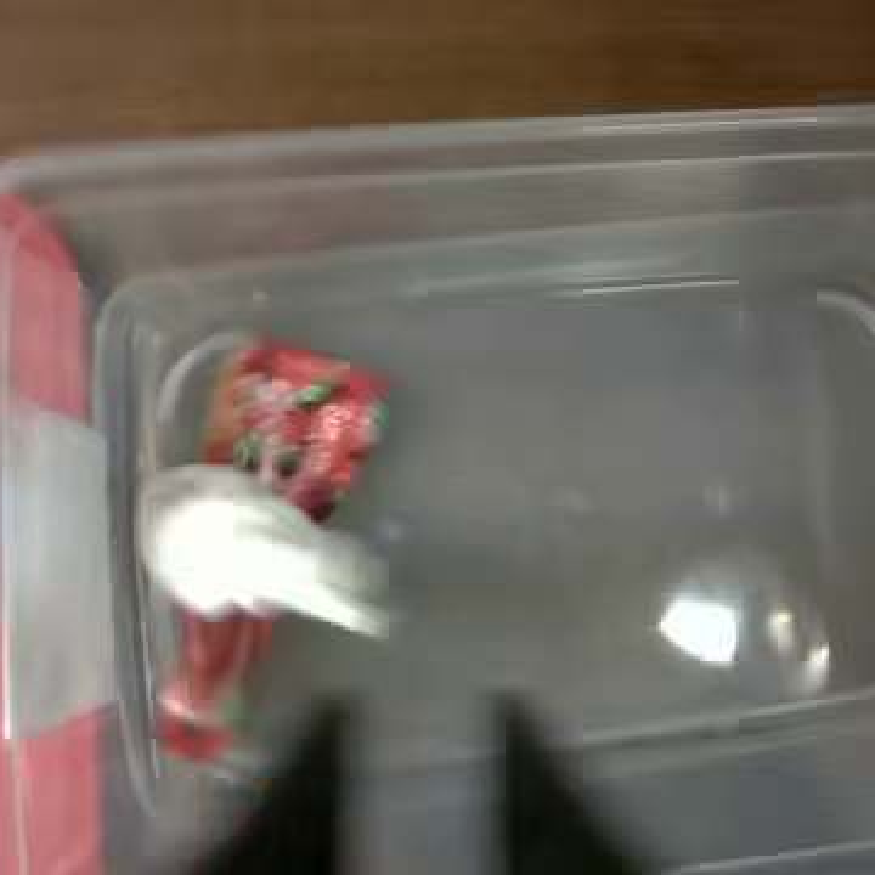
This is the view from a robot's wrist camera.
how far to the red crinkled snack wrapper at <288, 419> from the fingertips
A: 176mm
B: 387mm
A: 176mm
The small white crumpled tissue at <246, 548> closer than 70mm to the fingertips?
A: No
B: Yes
A: No
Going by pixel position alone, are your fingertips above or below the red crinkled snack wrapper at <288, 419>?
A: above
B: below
B: below
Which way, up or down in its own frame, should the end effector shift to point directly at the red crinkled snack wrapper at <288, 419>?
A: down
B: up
A: down
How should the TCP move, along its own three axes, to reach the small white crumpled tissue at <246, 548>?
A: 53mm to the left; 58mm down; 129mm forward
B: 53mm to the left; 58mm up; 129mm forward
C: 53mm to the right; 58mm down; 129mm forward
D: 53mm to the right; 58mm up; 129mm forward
A: 53mm to the left; 58mm down; 129mm forward
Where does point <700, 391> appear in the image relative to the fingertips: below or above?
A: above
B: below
A: above
